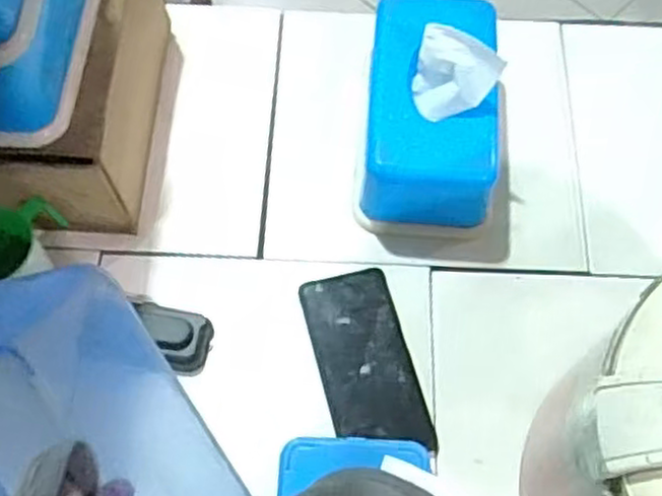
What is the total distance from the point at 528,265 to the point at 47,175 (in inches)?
16.87

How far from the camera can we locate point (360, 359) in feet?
2.061

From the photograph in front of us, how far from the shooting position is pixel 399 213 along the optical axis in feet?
2.130

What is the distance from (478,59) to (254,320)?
1.217ft

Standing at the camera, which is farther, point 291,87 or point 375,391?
point 291,87

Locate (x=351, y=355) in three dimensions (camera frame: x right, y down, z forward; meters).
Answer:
(0.018, 0.092, 0.628)

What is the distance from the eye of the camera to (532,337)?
0.647m

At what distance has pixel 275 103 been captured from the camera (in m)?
0.764

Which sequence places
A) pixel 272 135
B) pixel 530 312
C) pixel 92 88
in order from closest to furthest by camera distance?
pixel 92 88
pixel 530 312
pixel 272 135

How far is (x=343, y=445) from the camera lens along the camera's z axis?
58.5cm

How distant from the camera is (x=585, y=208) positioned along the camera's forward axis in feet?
2.341

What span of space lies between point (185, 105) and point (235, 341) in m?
0.247

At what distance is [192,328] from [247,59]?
316 mm

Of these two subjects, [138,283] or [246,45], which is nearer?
[138,283]

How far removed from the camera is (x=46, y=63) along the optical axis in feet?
1.883

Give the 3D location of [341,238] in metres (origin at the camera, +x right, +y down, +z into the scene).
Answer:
(0.010, -0.008, 0.694)

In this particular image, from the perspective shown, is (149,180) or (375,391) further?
(149,180)

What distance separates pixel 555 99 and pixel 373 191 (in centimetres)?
25.6

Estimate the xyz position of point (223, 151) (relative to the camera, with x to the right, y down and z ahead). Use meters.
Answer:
(-0.106, -0.096, 0.740)

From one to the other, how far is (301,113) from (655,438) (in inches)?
19.94

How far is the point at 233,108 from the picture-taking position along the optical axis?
0.763 m

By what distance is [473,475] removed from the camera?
1.948 feet

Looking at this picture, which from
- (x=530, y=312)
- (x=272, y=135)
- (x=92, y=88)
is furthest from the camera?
(x=272, y=135)
